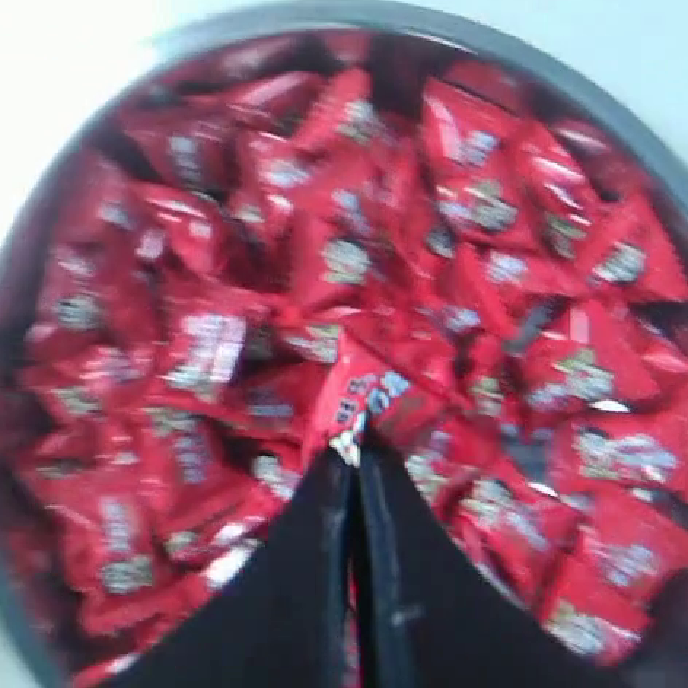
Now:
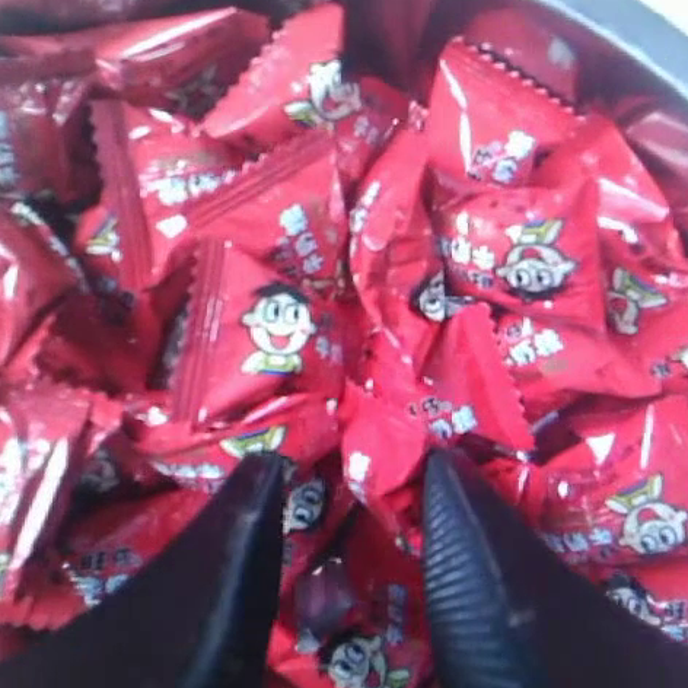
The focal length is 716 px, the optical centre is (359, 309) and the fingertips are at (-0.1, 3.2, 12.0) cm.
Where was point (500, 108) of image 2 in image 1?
[471, 120]
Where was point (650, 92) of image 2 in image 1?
[559, 102]
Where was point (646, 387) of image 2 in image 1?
[579, 290]
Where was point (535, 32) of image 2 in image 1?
[488, 71]
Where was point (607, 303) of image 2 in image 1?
[547, 237]
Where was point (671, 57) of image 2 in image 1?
[566, 81]
